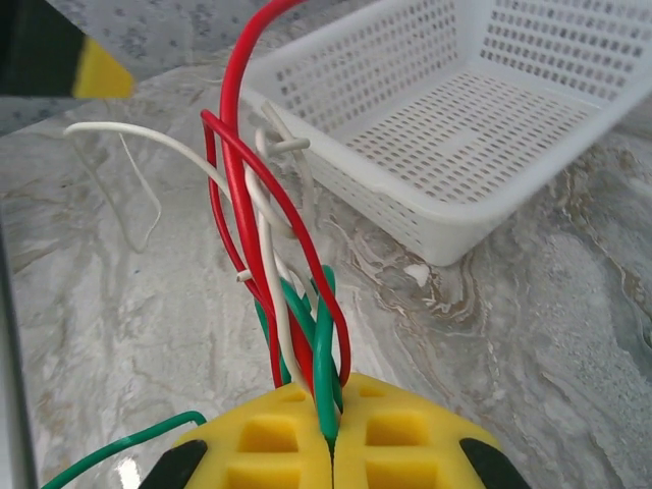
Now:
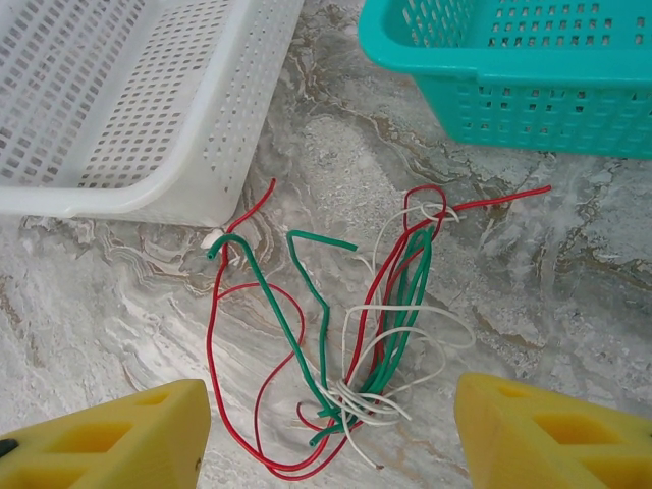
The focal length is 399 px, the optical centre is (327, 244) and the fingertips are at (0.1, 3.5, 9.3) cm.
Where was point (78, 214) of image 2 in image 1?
[376, 192]
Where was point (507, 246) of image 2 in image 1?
out of view
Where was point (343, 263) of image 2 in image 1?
[531, 372]
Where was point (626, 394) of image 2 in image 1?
out of view
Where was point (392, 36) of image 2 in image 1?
out of view
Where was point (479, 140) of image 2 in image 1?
out of view
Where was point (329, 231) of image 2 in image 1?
[530, 336]
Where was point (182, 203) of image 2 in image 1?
[441, 233]
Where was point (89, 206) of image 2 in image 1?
[398, 194]
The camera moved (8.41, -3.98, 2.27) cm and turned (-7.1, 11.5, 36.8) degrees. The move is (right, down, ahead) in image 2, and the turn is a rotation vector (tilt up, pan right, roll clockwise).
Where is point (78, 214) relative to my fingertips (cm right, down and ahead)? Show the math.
Match in image 1: (376, 192)
Lens distortion: small
With the camera's turn undone = (376, 192) rotated by (7.1, -11.5, -36.8) degrees = (243, 149)
Parallax in x = 243 − 78 = 165 px
Pixels from centre = 243 − 327 = -84 px
Depth = (focal length × move right − pixels from centre × move ahead) / parallax = (399 × 8.41 − (-84) × 2.27) / 165 = (3355.59 − (-190.68)) / 165 = 3546.27 / 165 = 21.5 cm
Right of the camera = (x − centre x) × depth / focal length = (78 − 327) × 21.5 / 399 = -13.4 cm
Down from the camera = (y − centre y) × depth / focal length = (214 − 244) × 21.5 / 399 = -1.6 cm
Offset = (right, down, depth) − fingertips = (-13.4, -1.6, 21.5) − (0.1, 3.5, 9.3) = (-13.5, -5.1, 12.2) cm
Would closing now pinch that exact spot? no
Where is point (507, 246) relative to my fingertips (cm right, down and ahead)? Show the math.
Match in image 1: out of view, so can't triangulate
Depth by eye ≈ 23.4 cm
Right of the camera = (x − centre x) × depth / focal length = (507 − 327) × 23.4 / 399 = 10.6 cm
Down from the camera = (y − centre y) × depth / focal length = (246 − 244) × 23.4 / 399 = 0.1 cm
Offset = (right, down, depth) − fingertips = (10.6, 0.1, 23.4) − (0.1, 3.5, 9.3) = (10.5, -3.4, 14.1) cm
Would closing now pinch that exact spot? no
